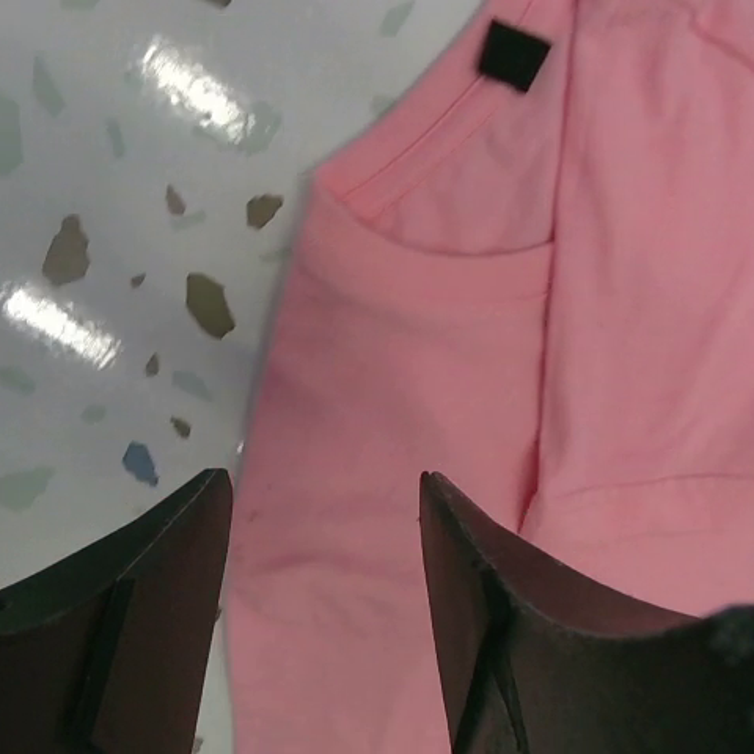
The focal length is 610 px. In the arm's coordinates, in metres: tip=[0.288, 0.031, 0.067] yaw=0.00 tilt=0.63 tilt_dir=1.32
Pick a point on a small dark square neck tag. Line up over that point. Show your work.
Small dark square neck tag: at (512, 55)
Where the gripper would land: (299, 417)
Error right in the image ≈ 0.065 m
Error up in the image ≈ 0.112 m
Image right, in the arm's axes = (cos(yaw), sin(yaw)) = (cos(0.00), sin(0.00)) = (1.000, 0.000)
Image up, in the arm's axes = (-sin(yaw), cos(yaw)) = (0.000, 1.000)
Move = error right × image right + error up × image up = 0.065 × (1.000, 0.000) + 0.112 × (0.000, 1.000) = (0.065, 0.112) m
New position = tip + move = (0.288, 0.031) + (0.065, 0.112) = (0.353, 0.143) m
Length of the move = √(0.065² + 0.112²) = 0.129 m
Lined up before the move (within 0.02 m)? 0.129 ≥ 0.02, so no
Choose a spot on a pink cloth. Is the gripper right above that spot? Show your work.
Pink cloth: at (669, 161)
Where the gripper would land: (299, 417)
Error right in the image ≈ 0.126 m
Error up in the image ≈ 0.085 m
Image right, in the arm's axes = (cos(yaw), sin(yaw)) = (cos(0.00), sin(0.00)) = (1.000, 0.000)
Image up, in the arm's axes = (-sin(yaw), cos(yaw)) = (0.000, 1.000)
Move = error right × image right + error up × image up = 0.126 × (1.000, 0.000) + 0.085 × (0.000, 1.000) = (0.126, 0.085) m
New position = tip + move = (0.288, 0.031) + (0.126, 0.085) = (0.414, 0.116) m
Length of the move = √(0.126² + 0.085²) = 0.152 m
Lined up (within 0.02 m)? 0.152 ≥ 0.02, so no
